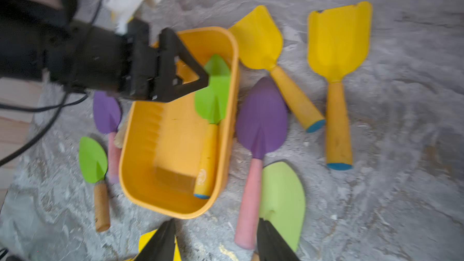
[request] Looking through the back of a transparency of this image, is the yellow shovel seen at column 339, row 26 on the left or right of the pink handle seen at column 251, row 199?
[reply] left
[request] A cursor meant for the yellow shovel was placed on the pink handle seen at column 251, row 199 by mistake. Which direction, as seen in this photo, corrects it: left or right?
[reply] right
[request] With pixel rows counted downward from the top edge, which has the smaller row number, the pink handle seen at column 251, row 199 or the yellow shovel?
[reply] the yellow shovel
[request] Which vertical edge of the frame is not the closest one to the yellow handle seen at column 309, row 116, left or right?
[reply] left
